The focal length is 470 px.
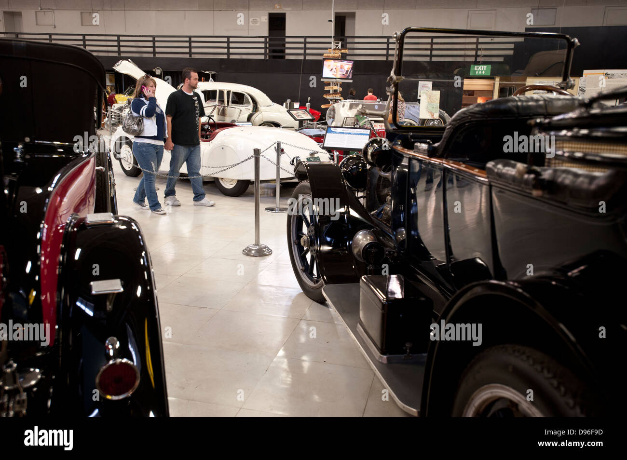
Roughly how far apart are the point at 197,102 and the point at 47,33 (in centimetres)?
1764

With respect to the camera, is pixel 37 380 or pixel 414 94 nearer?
pixel 37 380

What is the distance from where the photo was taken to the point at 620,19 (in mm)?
16594

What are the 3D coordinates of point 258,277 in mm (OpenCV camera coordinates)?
(-494, 433, 4242)

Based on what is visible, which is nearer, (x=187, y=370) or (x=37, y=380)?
(x=37, y=380)

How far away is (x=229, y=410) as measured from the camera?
238cm

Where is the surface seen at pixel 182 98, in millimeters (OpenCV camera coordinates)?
(-1761, -1761, 6301)

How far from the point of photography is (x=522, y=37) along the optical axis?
3.12 m

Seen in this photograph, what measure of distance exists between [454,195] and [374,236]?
95 cm

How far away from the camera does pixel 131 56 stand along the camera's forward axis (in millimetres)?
20594

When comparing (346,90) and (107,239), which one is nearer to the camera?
(107,239)

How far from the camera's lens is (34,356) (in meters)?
1.62

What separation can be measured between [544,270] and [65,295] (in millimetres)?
1595

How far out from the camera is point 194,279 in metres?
4.17

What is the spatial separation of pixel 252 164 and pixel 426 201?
16.4 ft

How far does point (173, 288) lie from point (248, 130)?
4.05 meters

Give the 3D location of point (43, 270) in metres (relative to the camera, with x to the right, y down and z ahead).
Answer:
(-0.99, 0.15, 1.73)

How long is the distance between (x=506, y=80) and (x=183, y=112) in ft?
13.3

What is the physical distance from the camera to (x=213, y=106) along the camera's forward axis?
521 inches

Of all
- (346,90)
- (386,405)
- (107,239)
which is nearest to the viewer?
(107,239)

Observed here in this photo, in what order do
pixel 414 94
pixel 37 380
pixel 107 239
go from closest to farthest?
pixel 37 380, pixel 107 239, pixel 414 94

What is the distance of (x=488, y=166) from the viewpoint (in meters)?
1.58

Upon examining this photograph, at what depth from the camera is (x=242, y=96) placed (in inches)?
555
